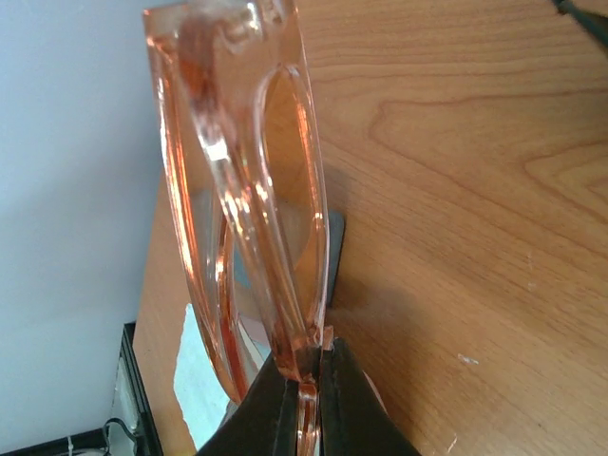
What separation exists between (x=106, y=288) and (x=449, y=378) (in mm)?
681

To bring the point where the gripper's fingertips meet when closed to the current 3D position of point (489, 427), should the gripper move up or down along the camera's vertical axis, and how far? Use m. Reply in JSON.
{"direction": "down", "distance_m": 0.053}

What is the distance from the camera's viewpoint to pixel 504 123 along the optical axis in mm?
156

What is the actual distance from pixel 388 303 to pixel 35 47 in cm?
58.0

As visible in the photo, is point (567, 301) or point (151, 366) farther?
point (151, 366)

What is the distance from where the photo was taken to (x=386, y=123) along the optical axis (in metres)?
0.210

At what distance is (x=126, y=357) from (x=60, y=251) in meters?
0.233

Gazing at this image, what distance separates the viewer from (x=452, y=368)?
171 mm

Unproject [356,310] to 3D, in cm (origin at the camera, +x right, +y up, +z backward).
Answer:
(3.2, -5.0, -22.3)

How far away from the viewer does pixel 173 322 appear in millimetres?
508

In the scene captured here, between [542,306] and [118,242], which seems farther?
[118,242]

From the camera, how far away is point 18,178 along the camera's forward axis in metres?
0.549

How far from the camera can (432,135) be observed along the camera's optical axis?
0.185 meters

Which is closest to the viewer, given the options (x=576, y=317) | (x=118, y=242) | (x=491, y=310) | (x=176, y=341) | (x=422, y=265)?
(x=576, y=317)

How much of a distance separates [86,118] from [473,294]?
601mm

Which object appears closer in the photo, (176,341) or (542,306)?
(542,306)

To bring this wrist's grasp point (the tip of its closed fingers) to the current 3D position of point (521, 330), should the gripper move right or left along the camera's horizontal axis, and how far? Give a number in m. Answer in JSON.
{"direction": "right", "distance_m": 0.086}

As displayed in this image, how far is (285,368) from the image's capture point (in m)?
0.076

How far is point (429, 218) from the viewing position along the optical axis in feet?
0.605

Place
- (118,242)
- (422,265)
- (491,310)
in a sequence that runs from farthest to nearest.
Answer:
(118,242) → (422,265) → (491,310)

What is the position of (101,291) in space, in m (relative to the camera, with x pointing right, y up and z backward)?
(-0.378, -0.121, -0.689)

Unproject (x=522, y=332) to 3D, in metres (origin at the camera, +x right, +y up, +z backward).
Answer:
(0.088, -0.043, -0.147)

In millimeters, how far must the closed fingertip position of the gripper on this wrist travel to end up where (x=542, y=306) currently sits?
102

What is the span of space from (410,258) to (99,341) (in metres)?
0.742

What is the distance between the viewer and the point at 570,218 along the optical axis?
13.6 cm

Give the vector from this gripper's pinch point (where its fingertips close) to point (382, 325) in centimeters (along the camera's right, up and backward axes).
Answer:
(4.2, -2.3, -11.1)
